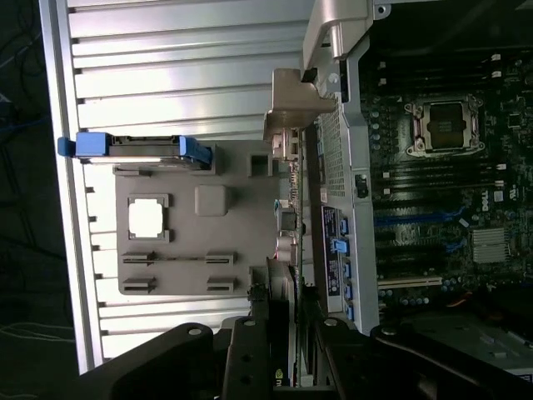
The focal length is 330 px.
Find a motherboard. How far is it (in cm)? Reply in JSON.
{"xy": [448, 117], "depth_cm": 41.6}
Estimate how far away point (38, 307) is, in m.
1.303
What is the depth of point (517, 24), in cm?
34.9
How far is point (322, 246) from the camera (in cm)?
43.2
